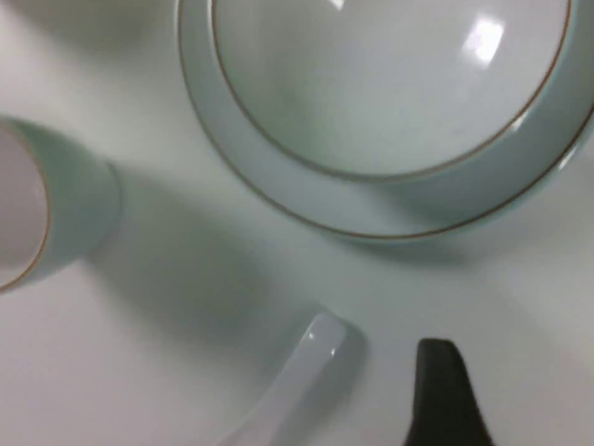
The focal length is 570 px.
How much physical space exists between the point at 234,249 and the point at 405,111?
0.345ft

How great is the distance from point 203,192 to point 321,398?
0.380 ft

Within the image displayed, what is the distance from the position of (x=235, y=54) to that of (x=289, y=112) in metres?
0.035

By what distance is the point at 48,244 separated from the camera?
0.224 meters

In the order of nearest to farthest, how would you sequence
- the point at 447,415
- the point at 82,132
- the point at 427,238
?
the point at 447,415, the point at 427,238, the point at 82,132

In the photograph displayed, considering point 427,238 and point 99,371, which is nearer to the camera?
point 427,238

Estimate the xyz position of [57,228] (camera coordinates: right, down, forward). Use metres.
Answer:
(-0.091, 0.002, 0.227)

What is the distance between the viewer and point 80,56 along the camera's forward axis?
11.46 inches

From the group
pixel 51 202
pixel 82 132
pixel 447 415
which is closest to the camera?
pixel 447 415

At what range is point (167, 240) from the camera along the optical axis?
0.289m

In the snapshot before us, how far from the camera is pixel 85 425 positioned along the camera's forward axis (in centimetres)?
31.0

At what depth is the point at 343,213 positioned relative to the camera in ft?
0.828

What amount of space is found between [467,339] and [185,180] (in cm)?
15.5

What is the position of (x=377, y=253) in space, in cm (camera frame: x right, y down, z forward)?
(3.8, 1.4, 26.4)

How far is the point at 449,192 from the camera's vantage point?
0.239m

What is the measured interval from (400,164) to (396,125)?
0.056ft

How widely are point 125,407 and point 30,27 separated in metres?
0.198

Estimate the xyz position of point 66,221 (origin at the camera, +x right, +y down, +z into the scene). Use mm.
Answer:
(-91, -1, 233)

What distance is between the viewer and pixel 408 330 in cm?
26.4

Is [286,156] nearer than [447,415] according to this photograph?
No

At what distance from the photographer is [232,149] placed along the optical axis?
0.868 feet

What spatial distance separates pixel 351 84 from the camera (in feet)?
0.826

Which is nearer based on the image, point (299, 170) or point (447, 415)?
point (447, 415)
